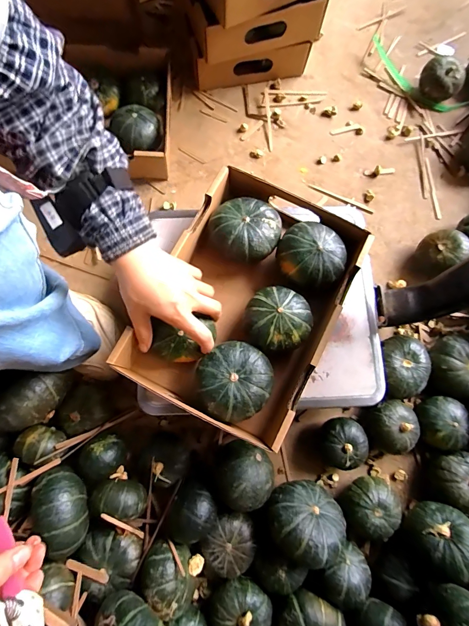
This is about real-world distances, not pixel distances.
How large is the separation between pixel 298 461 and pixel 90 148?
0.485 metres

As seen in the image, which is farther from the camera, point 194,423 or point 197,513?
point 194,423

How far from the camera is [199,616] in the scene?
0.447 m

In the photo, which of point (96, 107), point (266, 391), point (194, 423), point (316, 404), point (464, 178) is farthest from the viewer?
point (464, 178)

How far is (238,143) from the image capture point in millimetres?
657

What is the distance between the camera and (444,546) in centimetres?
42.1

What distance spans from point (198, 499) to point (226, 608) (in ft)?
0.448

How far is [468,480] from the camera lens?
18.48 inches

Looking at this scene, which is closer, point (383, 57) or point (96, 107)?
point (96, 107)

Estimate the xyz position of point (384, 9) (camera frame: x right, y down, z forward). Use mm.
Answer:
(314, -637, 725)

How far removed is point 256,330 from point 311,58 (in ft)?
2.062

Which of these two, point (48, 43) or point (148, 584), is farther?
point (148, 584)

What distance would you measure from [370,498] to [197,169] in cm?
60.8

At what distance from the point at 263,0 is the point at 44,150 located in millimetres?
467

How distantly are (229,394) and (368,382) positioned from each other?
19.8 cm

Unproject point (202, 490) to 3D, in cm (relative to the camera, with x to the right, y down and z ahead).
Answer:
(-4.3, 23.3, 45.5)

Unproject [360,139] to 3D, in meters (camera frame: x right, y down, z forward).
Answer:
(0.243, -0.334, 0.664)

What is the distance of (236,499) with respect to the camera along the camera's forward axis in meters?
0.438

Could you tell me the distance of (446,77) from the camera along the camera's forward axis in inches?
25.02

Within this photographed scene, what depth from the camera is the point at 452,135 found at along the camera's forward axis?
65.6 centimetres

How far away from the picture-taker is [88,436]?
1.598ft

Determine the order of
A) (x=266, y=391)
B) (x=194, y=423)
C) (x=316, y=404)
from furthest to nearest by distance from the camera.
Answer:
(x=194, y=423) → (x=316, y=404) → (x=266, y=391)

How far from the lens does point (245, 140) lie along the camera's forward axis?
2.160ft
